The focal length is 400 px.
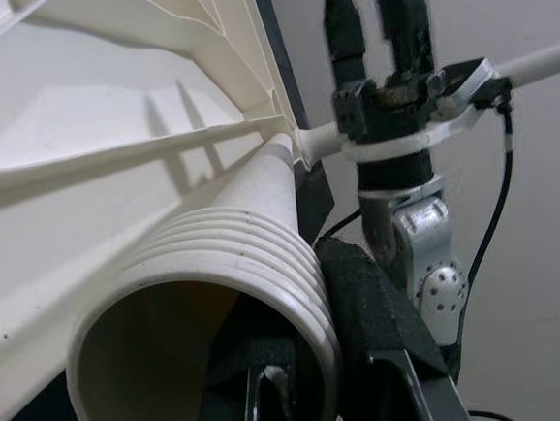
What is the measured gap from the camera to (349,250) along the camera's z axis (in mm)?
82

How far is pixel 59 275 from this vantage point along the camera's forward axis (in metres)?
0.129

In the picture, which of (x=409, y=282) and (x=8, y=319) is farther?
(x=409, y=282)

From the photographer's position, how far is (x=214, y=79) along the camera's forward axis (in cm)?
29.2

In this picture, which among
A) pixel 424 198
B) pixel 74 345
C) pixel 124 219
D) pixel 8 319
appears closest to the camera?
pixel 74 345

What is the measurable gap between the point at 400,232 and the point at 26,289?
23.5 cm

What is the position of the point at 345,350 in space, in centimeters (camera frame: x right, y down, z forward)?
(1.0, 2.2, 6.3)

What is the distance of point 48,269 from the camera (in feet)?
0.412

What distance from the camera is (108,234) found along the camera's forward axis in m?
0.152

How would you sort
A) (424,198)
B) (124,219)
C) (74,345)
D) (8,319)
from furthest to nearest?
(424,198)
(124,219)
(8,319)
(74,345)

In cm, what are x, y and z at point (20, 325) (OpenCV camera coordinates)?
(-7.3, 3.3, 11.2)

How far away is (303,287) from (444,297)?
0.262 metres

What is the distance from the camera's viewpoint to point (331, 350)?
0.206ft

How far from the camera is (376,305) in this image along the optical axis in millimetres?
66

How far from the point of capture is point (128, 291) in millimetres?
62

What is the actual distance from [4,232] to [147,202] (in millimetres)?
66

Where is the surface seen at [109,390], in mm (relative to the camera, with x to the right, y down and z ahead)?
(-32, 34, 75)

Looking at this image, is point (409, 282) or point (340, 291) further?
point (409, 282)

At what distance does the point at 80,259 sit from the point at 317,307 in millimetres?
104

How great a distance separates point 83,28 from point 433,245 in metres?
0.251

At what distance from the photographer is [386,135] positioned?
0.872 ft

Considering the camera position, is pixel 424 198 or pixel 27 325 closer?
pixel 27 325
